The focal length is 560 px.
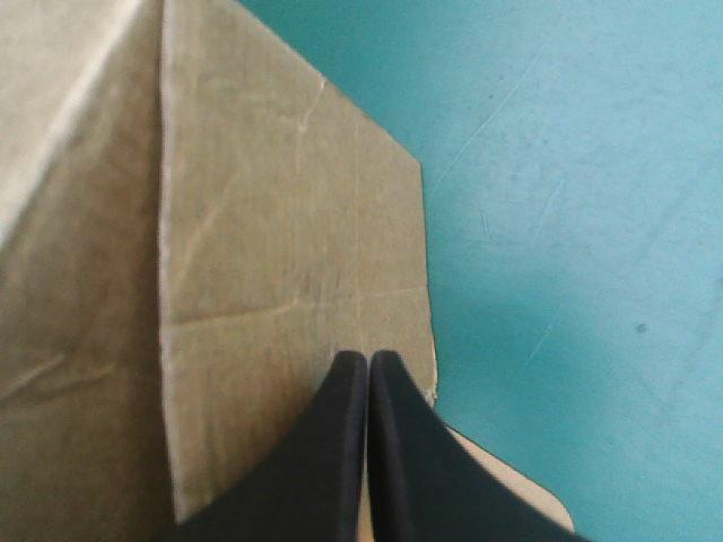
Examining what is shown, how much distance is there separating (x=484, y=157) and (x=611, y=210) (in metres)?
0.057

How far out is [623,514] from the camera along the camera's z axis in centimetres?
22.4

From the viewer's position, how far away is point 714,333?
0.718 feet

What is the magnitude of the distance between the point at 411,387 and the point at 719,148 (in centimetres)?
19.0

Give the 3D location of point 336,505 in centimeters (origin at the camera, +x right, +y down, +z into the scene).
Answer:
(-0.3, 3.0, 6.6)

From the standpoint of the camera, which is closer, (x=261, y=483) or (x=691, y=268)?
(x=261, y=483)

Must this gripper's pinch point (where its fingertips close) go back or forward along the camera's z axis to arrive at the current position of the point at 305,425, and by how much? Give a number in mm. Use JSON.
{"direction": "back", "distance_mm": 35}

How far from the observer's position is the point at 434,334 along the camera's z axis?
24.9cm

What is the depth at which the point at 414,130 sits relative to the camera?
25.6 cm

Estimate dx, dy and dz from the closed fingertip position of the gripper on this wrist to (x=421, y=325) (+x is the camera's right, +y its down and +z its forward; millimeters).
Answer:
(24, 1, 109)

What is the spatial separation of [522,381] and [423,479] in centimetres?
17.8

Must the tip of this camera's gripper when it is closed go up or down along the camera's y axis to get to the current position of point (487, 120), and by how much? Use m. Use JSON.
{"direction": "up", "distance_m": 0.087}

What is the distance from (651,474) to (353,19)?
235mm

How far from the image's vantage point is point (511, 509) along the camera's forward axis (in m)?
0.066

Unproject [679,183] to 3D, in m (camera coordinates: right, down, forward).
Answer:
(0.127, -0.025, 0.225)

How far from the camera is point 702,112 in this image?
0.224m

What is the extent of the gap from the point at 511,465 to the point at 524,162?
12.9 centimetres

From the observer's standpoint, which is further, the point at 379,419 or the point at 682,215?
the point at 682,215

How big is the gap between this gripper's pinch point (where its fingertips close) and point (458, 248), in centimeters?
13.6

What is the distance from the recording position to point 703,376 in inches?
8.63

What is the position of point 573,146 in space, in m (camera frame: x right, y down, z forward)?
(0.090, -0.042, 0.237)

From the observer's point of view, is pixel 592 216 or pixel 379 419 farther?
pixel 592 216

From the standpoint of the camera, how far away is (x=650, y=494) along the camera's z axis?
0.728 feet

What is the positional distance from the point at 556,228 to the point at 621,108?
55mm

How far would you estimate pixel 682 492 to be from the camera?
21.9 cm
